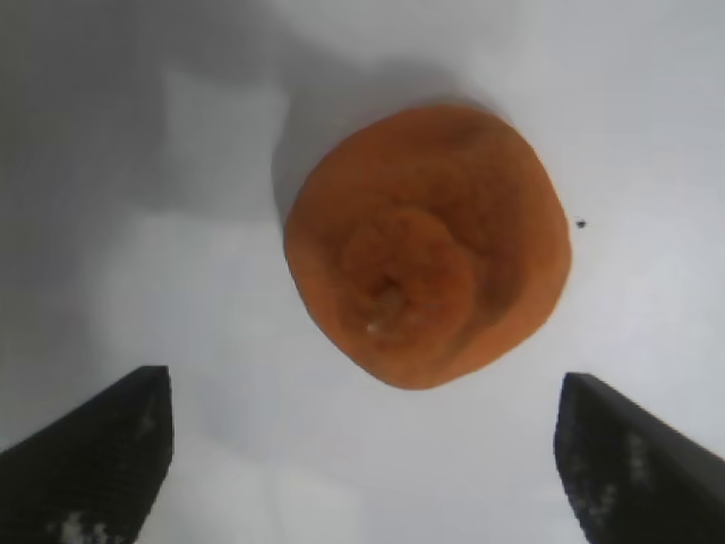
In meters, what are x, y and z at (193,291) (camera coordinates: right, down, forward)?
(-0.070, 0.013, 0.234)

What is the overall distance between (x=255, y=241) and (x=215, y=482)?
4.50 inches

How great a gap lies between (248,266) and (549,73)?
0.132 metres

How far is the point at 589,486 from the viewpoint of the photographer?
4.24 inches

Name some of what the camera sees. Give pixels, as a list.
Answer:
- white table (136, 146)
- orange (427, 244)

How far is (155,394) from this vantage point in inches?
4.34

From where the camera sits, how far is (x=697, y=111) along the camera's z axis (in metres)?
0.203

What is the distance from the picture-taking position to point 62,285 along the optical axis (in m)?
0.237

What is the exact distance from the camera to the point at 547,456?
24.9 cm

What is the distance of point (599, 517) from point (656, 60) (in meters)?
0.158

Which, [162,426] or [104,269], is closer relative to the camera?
[162,426]

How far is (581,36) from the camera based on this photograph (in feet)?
0.649

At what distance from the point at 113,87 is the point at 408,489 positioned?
20.2 cm

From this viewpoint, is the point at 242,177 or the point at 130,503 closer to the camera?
the point at 130,503

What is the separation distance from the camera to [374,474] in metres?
0.256

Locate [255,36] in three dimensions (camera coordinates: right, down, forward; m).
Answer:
(-0.038, -0.077, 0.203)

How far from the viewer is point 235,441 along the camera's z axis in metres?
0.254

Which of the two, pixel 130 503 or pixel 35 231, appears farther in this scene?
pixel 35 231
